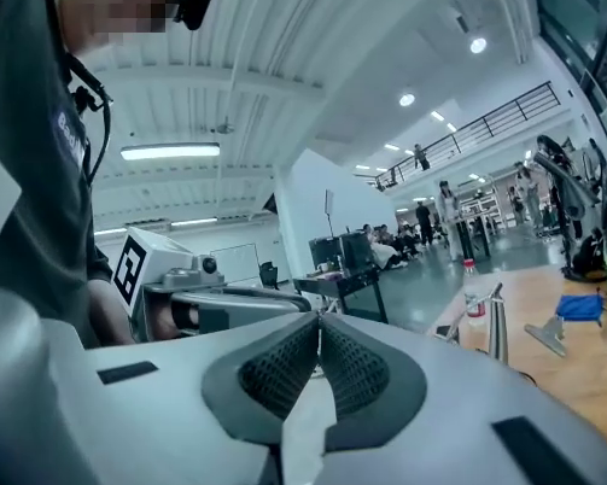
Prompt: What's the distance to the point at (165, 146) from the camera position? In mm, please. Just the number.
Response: 1665

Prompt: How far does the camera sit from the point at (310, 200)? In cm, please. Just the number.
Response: 341.3

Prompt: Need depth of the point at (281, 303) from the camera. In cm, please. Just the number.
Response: 12.2

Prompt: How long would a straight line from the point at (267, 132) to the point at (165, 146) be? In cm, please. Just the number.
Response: 130.8

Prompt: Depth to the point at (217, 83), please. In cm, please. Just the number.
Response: 117.5

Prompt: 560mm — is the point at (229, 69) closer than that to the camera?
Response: no

